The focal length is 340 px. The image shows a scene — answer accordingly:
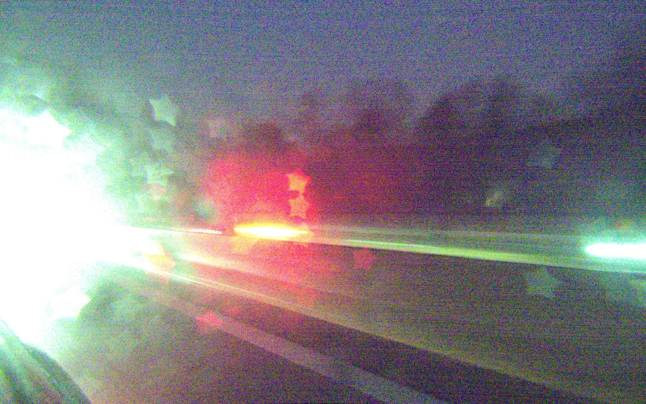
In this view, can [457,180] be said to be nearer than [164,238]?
No

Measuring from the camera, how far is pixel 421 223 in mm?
28791

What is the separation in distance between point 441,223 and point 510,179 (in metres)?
6.85

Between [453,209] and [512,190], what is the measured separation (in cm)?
484

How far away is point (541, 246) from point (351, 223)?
53.5 feet

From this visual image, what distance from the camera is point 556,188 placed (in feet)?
83.3

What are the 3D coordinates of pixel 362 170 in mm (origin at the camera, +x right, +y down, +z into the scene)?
(6537, -4281, 48925)

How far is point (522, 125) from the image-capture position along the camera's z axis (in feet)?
91.5

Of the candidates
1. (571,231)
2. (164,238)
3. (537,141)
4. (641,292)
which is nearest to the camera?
(641,292)

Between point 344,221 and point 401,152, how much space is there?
53.8 ft

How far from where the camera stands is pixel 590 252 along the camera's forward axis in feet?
66.6

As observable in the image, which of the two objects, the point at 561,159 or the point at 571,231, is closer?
the point at 571,231

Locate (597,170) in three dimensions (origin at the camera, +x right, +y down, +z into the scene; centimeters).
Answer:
(2023, -210, 2432)

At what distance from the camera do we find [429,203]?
31567 mm

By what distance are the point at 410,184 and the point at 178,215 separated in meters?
42.9

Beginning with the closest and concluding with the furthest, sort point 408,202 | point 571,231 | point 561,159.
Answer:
point 571,231
point 561,159
point 408,202

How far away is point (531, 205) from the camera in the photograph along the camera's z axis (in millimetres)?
26125

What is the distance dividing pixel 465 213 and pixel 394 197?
749cm

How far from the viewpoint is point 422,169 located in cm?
3379

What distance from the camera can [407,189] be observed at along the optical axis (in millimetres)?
34379

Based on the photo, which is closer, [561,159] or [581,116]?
[561,159]

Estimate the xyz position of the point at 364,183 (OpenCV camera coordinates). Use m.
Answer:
(5.43, -1.95, 39.41)

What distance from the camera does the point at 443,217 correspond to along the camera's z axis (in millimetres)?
27739
